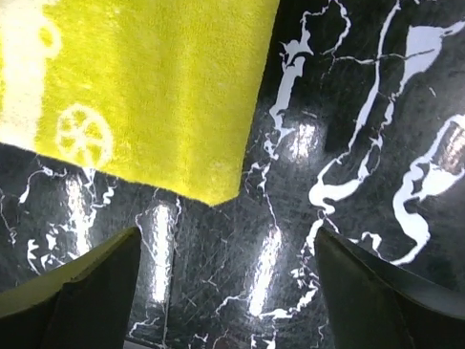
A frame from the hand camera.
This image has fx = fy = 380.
jaw tips to the whole yellow towel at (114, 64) forward along the approach axis: 5.9 centimetres
L/R offset from the fingertips to the whole yellow towel: 4.7 centimetres left
